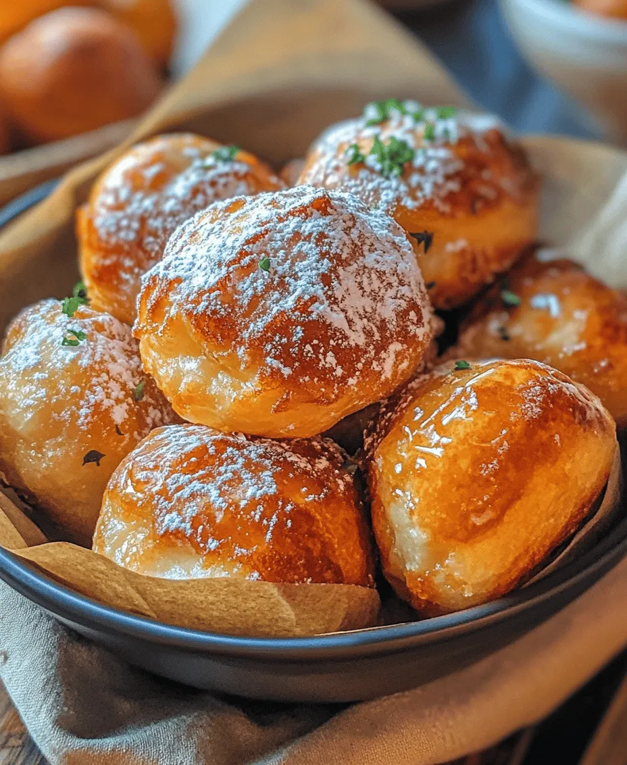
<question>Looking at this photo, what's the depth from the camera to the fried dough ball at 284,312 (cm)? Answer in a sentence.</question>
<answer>Seen from the camera, the fried dough ball at 284,312 lies at a depth of 21.9 centimetres.</answer>
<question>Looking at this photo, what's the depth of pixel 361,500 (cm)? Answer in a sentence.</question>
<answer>Seen from the camera, pixel 361,500 lies at a depth of 23.5 centimetres.</answer>
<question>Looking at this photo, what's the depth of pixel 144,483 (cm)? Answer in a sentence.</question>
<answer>Seen from the camera, pixel 144,483 lies at a depth of 22.2 centimetres.</answer>
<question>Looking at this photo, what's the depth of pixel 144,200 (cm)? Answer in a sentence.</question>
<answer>Seen from the camera, pixel 144,200 lies at a depth of 26.4 centimetres.</answer>
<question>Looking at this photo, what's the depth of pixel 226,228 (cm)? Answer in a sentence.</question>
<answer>Seen from the camera, pixel 226,228 lies at a depth of 22.8 centimetres.</answer>
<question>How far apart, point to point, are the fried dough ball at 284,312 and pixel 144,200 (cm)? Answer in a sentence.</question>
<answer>As the crow flies, the fried dough ball at 284,312 to pixel 144,200 is 6.2 centimetres.</answer>
